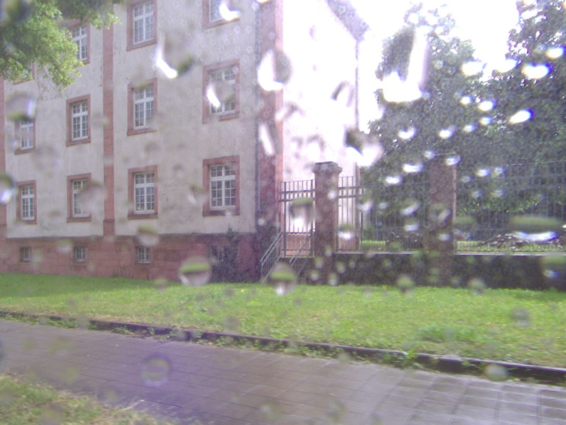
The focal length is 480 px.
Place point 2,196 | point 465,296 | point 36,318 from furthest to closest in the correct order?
point 2,196 > point 465,296 > point 36,318

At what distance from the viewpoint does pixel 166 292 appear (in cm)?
1187

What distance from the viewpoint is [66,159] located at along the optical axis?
21.1 meters

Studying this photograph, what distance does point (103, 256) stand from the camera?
19.7 meters

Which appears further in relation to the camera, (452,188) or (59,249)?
(59,249)

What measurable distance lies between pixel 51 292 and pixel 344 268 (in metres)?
8.62

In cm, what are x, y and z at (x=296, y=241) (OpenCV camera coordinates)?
(47, 104, 1772)

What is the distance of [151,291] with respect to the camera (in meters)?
12.2

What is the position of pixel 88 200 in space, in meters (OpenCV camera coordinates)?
(-8.68, -0.55, 20.62)

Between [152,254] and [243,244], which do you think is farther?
[152,254]

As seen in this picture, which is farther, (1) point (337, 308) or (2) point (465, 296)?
(2) point (465, 296)

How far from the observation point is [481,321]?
289 inches

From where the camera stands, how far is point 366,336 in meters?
6.36

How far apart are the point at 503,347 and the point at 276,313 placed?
145 inches

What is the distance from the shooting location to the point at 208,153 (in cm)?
1774

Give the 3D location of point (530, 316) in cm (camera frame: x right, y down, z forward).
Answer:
(372, 153, 758)

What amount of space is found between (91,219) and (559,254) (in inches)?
670

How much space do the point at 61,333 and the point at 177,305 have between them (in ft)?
7.79

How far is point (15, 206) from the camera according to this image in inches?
890

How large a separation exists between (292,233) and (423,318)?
8.98 meters

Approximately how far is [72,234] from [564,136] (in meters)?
23.7

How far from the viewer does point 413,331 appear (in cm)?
660

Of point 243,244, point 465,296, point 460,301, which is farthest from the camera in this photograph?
point 243,244
